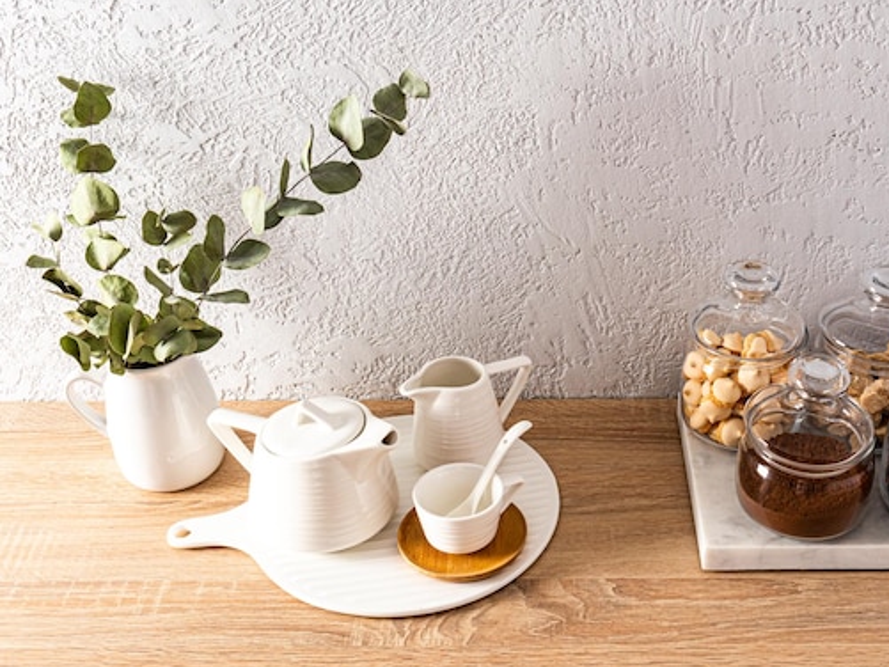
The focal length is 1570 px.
The true width of the white ceramic vase is fifteen centimetres.
The real-world width of the white teapot is close to eighteen centimetres.
The distance between the lens and the jar with hazelnut seen at x=737, y=352 is one hundred forty-eight centimetres.
The actual length of the jar with hazelnut seen at x=737, y=352 is close to seventeen centimetres.
